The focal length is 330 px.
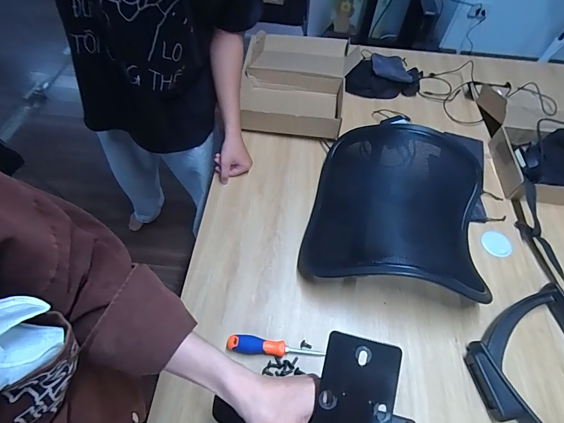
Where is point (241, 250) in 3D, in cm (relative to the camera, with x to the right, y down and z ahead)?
(-9.3, 9.1, 75.4)

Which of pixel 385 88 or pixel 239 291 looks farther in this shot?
pixel 385 88

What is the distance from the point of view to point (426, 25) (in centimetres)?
211.7

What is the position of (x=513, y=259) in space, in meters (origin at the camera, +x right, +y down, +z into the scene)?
(0.544, 0.112, 0.773)

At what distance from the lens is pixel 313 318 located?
2.235 ft

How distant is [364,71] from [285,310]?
2.620 feet

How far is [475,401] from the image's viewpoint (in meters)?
0.593

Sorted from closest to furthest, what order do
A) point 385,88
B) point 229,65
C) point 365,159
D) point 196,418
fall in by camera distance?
point 196,418, point 229,65, point 365,159, point 385,88

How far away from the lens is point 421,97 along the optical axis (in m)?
1.098

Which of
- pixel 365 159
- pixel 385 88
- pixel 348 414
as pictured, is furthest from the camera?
pixel 385 88

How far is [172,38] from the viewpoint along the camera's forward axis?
640 millimetres

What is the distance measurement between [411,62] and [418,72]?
0.135 metres

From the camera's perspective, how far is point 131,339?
0.343 m

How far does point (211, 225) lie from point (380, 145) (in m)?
0.482

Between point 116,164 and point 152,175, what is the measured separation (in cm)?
16.3

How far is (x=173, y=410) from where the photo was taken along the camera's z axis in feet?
1.894

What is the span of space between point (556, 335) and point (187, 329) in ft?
2.420

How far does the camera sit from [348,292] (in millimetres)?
706

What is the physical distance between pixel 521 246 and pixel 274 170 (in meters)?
0.631

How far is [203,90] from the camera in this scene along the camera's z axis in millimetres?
836

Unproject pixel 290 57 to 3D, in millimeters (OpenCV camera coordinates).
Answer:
(31, -560, 1196)

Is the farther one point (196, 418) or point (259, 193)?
point (259, 193)
